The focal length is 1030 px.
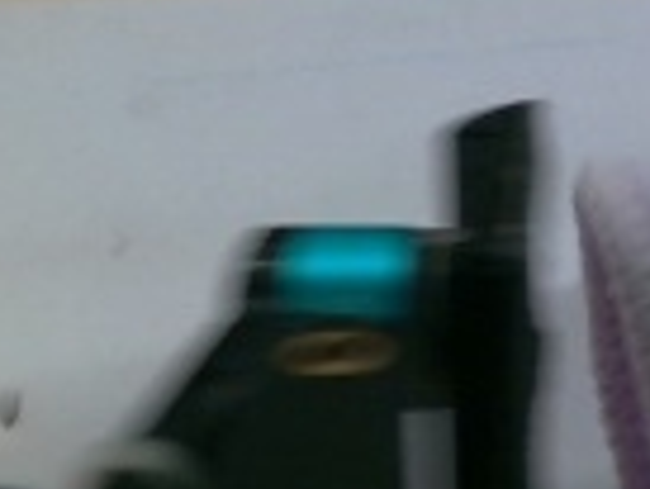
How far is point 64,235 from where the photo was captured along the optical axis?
190mm

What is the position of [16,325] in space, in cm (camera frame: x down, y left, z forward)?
(1.2, 4.7, 17.9)

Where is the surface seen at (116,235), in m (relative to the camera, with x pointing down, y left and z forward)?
(-0.002, 0.035, 0.190)

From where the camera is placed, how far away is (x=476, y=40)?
22.6 cm

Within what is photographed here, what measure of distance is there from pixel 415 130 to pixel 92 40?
0.220 feet

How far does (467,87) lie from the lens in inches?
8.54

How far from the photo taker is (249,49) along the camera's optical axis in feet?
0.718

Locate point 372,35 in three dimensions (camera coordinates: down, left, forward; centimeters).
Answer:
(-4.5, -1.1, 22.4)

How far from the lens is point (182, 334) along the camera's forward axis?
0.587 feet

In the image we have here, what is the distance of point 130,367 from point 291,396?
0.112 metres

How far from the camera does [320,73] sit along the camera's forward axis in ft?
0.710

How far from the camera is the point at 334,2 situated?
229 mm

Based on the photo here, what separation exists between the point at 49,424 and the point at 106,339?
0.016 m

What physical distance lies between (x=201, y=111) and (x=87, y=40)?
29 mm

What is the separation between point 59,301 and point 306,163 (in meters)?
0.050

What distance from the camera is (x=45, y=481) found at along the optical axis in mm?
164

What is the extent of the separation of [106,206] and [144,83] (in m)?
0.031

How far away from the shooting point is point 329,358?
0.230ft
